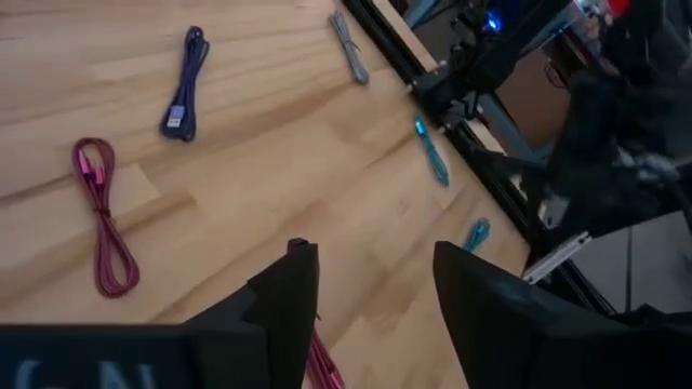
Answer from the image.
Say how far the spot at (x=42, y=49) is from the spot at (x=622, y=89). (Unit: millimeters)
It's about 602 mm.
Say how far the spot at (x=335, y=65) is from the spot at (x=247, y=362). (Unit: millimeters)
It's about 629 mm.
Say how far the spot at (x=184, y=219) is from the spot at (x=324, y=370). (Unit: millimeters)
It's about 212 mm.
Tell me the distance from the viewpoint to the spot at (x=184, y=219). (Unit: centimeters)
Looks like 35.2 cm.
